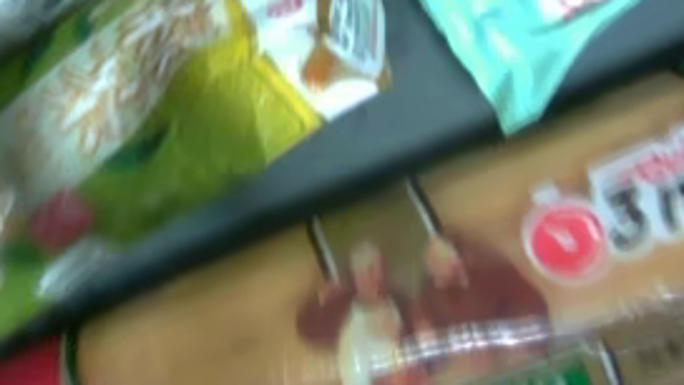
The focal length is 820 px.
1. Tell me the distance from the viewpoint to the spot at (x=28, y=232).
Estimated at 7.8 inches.
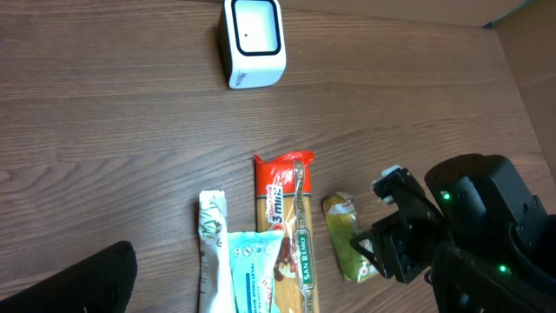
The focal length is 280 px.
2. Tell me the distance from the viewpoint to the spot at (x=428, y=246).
Estimated at 12.6 inches.
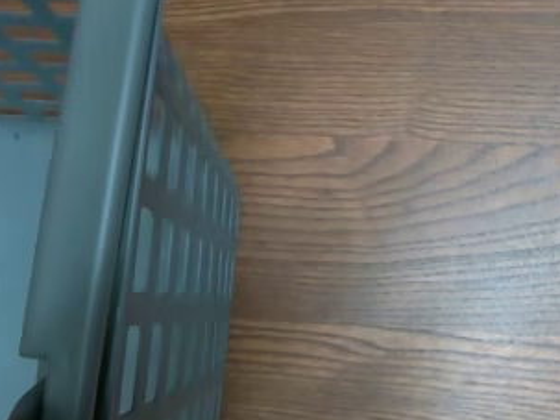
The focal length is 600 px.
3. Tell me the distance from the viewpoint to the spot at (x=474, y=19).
Estimated at 15.7 inches.
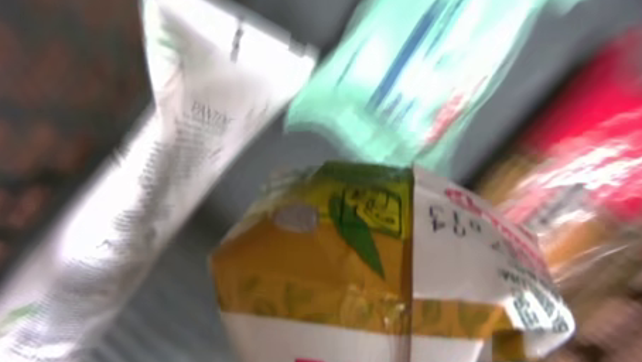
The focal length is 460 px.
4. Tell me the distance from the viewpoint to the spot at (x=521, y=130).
Estimated at 8.4 inches.
